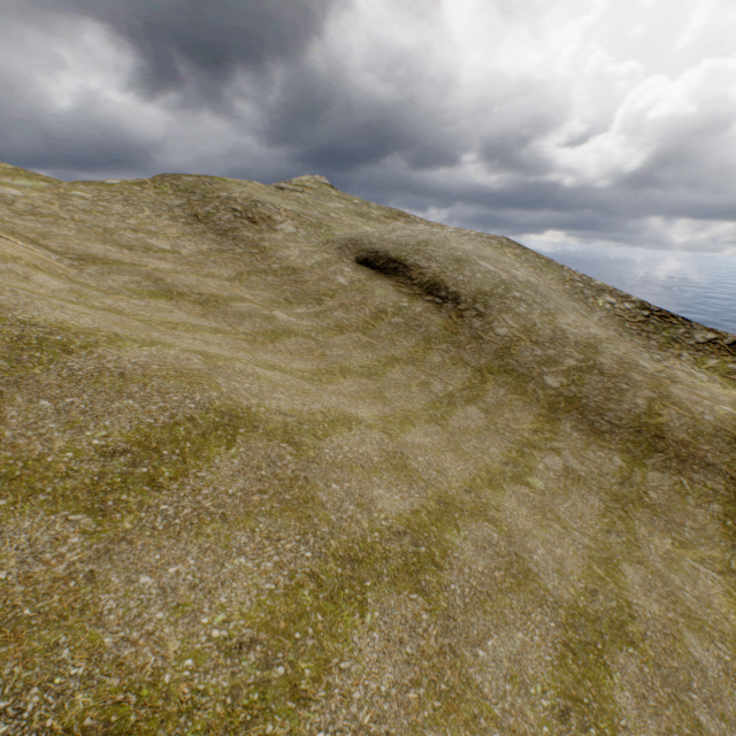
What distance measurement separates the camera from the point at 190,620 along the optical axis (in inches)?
155

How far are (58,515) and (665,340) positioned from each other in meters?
40.4

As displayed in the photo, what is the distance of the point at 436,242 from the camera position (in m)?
26.0

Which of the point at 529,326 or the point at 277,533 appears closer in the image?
the point at 277,533

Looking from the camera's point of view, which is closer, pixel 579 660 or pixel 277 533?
pixel 277 533

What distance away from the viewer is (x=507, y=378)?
1616 centimetres

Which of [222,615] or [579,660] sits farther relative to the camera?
[579,660]

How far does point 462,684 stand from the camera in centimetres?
480

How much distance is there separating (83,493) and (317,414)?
15.5 ft

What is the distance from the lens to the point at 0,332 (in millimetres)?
6008

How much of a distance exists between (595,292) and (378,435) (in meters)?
34.7

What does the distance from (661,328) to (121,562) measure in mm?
41001

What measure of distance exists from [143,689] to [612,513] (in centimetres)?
1212

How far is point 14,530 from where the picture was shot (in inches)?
157

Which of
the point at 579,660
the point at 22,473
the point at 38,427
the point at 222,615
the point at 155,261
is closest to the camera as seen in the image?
the point at 222,615

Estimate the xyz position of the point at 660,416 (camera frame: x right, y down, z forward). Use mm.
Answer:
(11756, 1963, 14781)

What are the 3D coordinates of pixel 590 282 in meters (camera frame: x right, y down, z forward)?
(22.13, -8.52, 36.59)

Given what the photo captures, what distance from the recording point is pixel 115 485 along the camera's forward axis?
191 inches

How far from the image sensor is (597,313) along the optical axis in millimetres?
31828

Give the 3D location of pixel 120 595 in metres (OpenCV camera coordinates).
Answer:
(-2.60, 2.39, 3.87)

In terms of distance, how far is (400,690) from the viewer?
434 centimetres

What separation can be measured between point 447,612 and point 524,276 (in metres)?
28.2

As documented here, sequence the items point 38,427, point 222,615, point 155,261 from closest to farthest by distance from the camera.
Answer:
point 222,615
point 38,427
point 155,261
